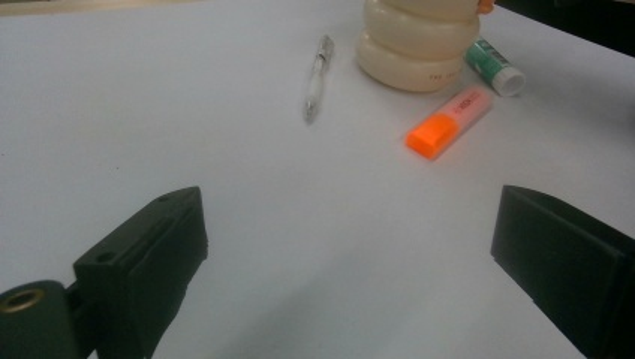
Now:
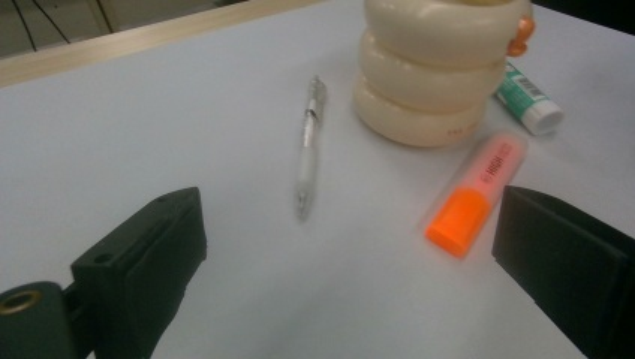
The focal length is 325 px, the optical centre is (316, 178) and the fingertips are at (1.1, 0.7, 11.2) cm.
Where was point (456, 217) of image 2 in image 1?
[429, 128]
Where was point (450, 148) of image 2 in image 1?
[432, 95]
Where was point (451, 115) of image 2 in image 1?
[434, 62]
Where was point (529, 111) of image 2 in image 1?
[497, 75]
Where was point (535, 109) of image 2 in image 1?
[502, 73]
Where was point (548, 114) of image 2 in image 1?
[512, 76]
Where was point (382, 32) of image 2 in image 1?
out of view
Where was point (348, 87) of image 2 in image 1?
[352, 44]
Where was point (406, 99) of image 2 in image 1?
[399, 45]
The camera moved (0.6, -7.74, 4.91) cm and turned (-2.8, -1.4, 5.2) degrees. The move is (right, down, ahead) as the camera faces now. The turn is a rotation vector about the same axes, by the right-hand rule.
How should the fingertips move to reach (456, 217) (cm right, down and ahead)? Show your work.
Match in image 1: (429, 128)
Lens distortion: small
Corrected for the turn = (429, 128) rotated by (2.8, 1.4, -5.2) degrees = (433, 100)
Parallax in y = 100 - 217 = -117 px
Pixels from centre = 100 - 178 = -78 px
Depth = (focal length * move down - pixels from centre * move ahead) / parallax = (325 * (-7.74) - (-78) * 4.91) / (-117) = (-2515.5 - (-382.98)) / (-117) = -2132.52 / (-117) = 18.2 cm
Right of the camera = (x - centre x) * depth / focal length = (456 - 316) * 18.2 / 325 = 7.8 cm
Down from the camera = (y - centre y) * depth / focal length = (217 - 178) * 18.2 / 325 = 2.2 cm
From the fingertips = (right, down, depth) - fingertips = (7.8, 2.2, 18.2) - (1.1, 0.7, 11.2) = (6.7, 1.5, 7.0) cm
If I closed now, would that point be between the fingertips? no
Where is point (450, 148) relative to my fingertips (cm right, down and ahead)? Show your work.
Match in image 1: (432, 95)
Lens distortion: small
Corrected for the turn = (432, 95) rotated by (2.8, 1.4, -5.2) degrees = (434, 66)
Parallax in y = 66 - 148 = -82 px
Pixels from centre = 66 - 178 = -112 px
Depth = (focal length * move down - pixels from centre * move ahead) / parallax = (325 * (-7.74) - (-112) * 4.91) / (-82) = (-2515.5 - (-549.92)) / (-82) = -1965.58 / (-82) = 24.0 cm
Right of the camera = (x - centre x) * depth / focal length = (450 - 316) * 24.0 / 325 = 9.9 cm
Down from the camera = (y - centre y) * depth / focal length = (148 - 178) * 24.0 / 325 = -2.2 cm
From the fingertips = (right, down, depth) - fingertips = (9.9, -2.2, 24.0) - (1.1, 0.7, 11.2) = (8.8, -2.9, 12.8) cm
If I closed now, would that point be between the fingertips? no
